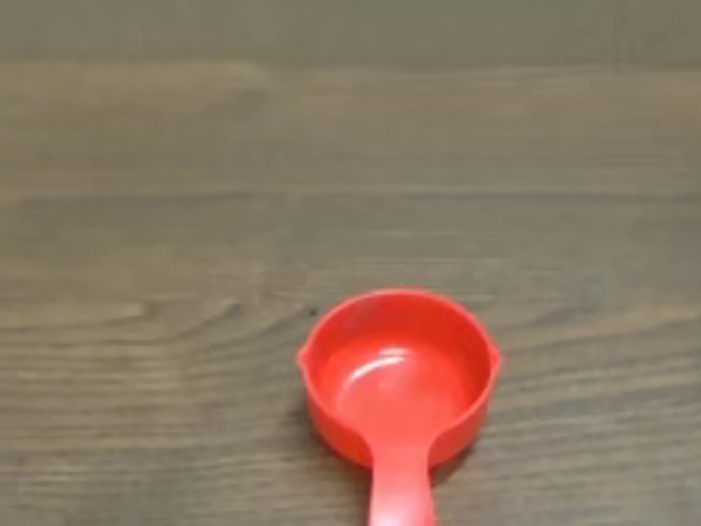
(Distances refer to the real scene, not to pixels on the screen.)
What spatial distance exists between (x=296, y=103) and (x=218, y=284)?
17.7cm

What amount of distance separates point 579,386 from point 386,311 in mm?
78

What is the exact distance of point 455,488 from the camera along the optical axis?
0.325 metres

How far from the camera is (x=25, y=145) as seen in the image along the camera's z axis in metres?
0.519

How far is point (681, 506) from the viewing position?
1.038 ft

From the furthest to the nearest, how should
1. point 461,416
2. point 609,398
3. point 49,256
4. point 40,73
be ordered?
point 40,73 → point 49,256 → point 609,398 → point 461,416

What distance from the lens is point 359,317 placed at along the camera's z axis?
350mm

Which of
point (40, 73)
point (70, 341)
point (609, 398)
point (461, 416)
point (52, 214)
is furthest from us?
point (40, 73)

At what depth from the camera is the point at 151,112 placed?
54.9cm

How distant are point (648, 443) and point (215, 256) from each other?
0.199m

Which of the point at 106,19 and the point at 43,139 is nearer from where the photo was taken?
the point at 43,139

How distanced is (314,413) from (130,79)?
1.075ft

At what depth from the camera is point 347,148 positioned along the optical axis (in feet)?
1.690

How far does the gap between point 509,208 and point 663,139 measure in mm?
119

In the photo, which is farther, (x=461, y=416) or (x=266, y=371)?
(x=266, y=371)

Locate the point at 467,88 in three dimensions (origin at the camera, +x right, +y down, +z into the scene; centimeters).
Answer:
(7.1, -10.5, 57.6)

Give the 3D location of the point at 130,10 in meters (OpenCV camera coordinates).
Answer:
(-0.134, -0.155, 0.597)

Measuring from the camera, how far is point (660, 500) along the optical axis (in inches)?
12.55

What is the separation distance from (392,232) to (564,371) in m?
0.114

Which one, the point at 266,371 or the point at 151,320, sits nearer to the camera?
the point at 266,371

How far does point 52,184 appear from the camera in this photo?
486mm

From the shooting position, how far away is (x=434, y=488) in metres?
0.325

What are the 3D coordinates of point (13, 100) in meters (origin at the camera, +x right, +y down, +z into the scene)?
(-0.192, -0.094, 0.564)
